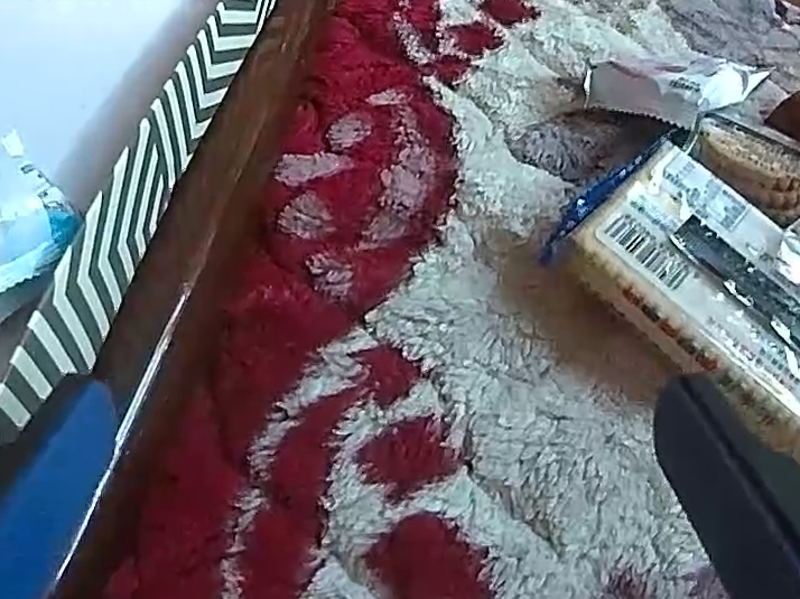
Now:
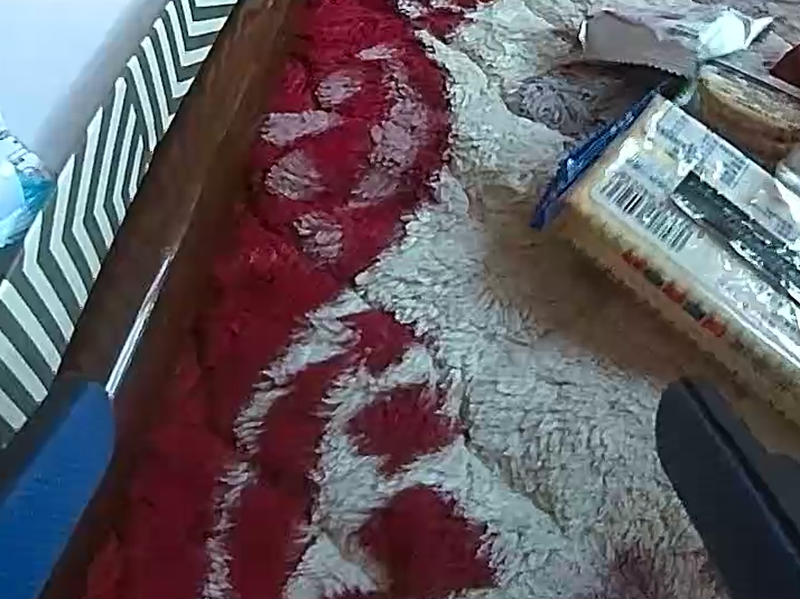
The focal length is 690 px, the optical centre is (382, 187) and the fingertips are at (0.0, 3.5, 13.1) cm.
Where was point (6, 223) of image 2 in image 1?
[33, 255]
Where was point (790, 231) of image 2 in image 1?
[784, 275]
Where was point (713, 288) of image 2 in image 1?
[705, 326]
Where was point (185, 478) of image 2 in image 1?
[199, 503]
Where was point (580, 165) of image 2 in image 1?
[589, 205]
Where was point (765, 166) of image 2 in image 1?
[764, 212]
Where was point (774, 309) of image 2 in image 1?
[763, 347]
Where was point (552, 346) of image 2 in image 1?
[551, 383]
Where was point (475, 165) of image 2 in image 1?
[480, 209]
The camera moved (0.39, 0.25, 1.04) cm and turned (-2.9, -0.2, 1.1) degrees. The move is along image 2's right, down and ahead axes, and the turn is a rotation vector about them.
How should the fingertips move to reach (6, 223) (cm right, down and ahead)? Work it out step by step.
Match in image 1: (33, 255)
Lens distortion: too large to triangulate
Depth ≈ 15.5 cm
Right of the camera ≈ -9.5 cm
Down from the camera ≈ 0.9 cm
Offset = (right, down, depth) - fingertips = (-9.5, 0.9, 15.5) - (0.0, 3.5, 13.1) = (-9.5, -2.6, 2.4) cm
If I closed now, would that point be between the fingertips? no
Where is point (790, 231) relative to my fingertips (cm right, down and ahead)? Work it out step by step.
Match in image 1: (784, 275)
Lens distortion: too large to triangulate
Depth ≈ 17.4 cm
Right of the camera ≈ 11.8 cm
Down from the camera ≈ 1.3 cm
Offset = (right, down, depth) - fingertips = (11.8, 1.3, 17.4) - (0.0, 3.5, 13.1) = (11.8, -2.2, 4.3) cm
If I closed now, would that point be between the fingertips? no
